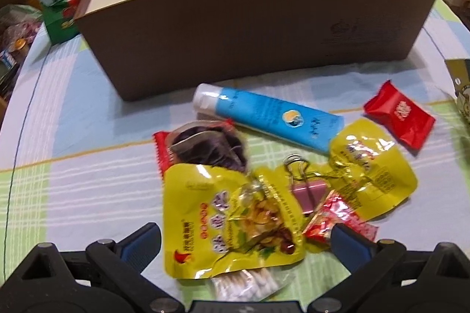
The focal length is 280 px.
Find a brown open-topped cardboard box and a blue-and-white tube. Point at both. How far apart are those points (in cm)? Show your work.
Brown open-topped cardboard box: pixel (251, 45), depth ≈ 23.9 cm
Blue-and-white tube: pixel (270, 116), depth ≈ 23.9 cm
Gap across the image ≈ 6.8 cm
Depth gap = 23.9 − 23.9 = 0.0 cm
Distance = √(gap across the image² + depth gap²) = √(6.8² + 0.0²) = 6.8 cm
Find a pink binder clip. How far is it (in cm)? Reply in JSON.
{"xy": [312, 195], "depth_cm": 20.3}
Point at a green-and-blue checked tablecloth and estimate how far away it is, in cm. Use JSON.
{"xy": [66, 131], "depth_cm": 26.7}
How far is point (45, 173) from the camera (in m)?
0.246
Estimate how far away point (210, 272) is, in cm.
18.3
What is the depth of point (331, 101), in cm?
26.3
